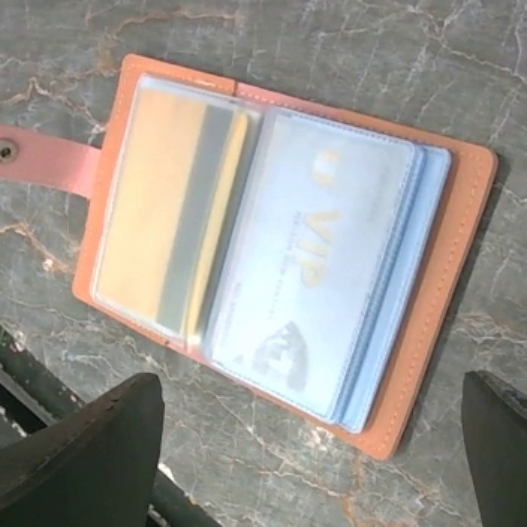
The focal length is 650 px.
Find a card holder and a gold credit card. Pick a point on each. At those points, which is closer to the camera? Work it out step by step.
Card holder: at (401, 277), depth ≈ 20.2 cm
Gold credit card: at (190, 128), depth ≈ 24.0 cm
Comparison: 20.2 < 24.0
Answer: card holder
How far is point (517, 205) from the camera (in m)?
0.194
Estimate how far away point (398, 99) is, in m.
0.210
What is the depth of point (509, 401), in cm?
12.0
